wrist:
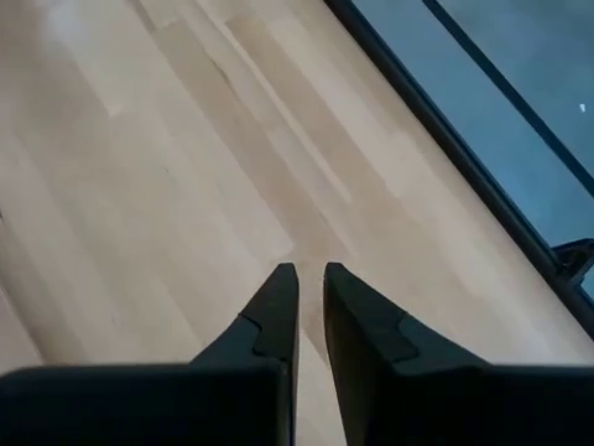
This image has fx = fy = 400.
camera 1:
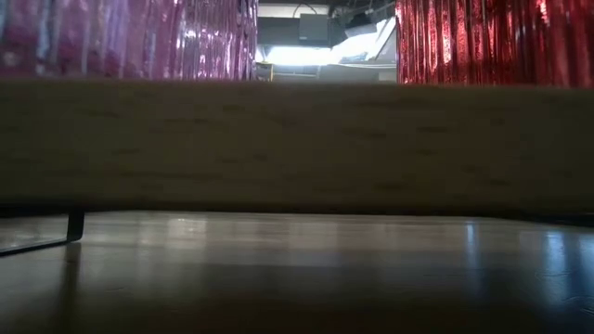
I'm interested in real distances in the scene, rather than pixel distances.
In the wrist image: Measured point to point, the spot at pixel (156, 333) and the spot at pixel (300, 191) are 0.218 meters apart.
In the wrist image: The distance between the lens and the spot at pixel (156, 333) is 0.380 meters.
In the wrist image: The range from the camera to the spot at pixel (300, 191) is 0.465 meters.
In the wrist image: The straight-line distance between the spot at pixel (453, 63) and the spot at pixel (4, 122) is 1.818 meters.
